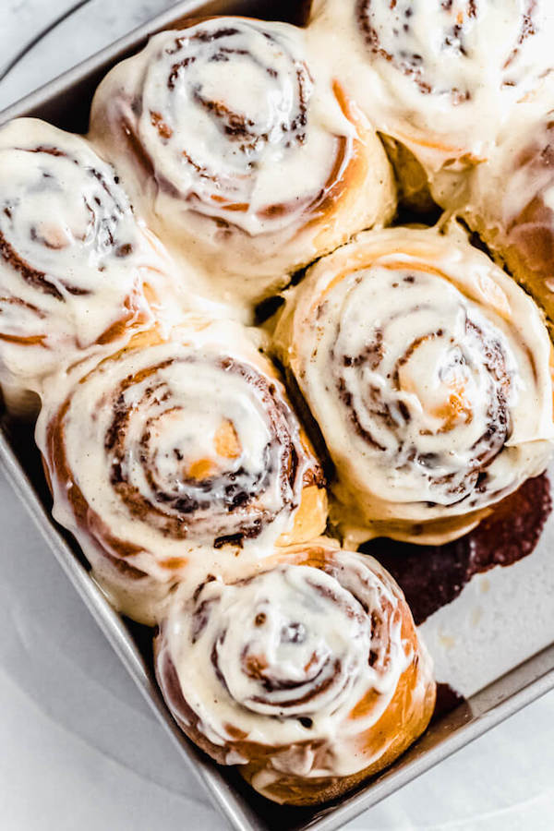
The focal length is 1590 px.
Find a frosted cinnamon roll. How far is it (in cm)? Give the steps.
Pixel: (178, 464)
Edge pixels: (54, 514), (292, 415)
Size in pixels = √((292 - 54)² + (514 - 415)²) = 258 px
Physical size ≈ 8.2 cm
Depth = focal length × physical size / size in pixels = 1590 × 8.2 / 258 = 50.5 cm
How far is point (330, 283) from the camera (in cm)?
52.3
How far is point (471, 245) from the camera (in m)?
0.545
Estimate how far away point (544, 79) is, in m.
0.525
